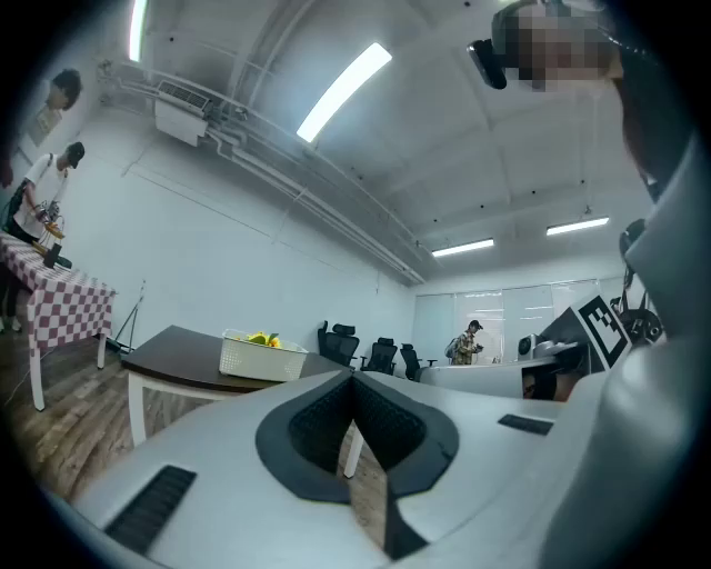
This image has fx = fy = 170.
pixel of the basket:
[262, 357]
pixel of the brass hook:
not in the image
